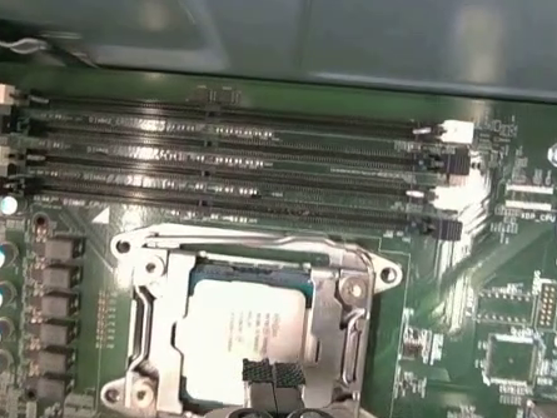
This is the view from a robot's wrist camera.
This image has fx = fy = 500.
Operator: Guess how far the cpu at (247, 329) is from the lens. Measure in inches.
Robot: 6.8 in
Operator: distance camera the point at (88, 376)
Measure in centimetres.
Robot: 18.3 cm
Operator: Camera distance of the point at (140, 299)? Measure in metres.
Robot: 0.175 m
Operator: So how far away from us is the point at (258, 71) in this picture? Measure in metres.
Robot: 0.166 m
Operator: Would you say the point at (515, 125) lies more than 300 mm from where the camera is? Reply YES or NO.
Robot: NO
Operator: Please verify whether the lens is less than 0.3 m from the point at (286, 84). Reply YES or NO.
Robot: YES
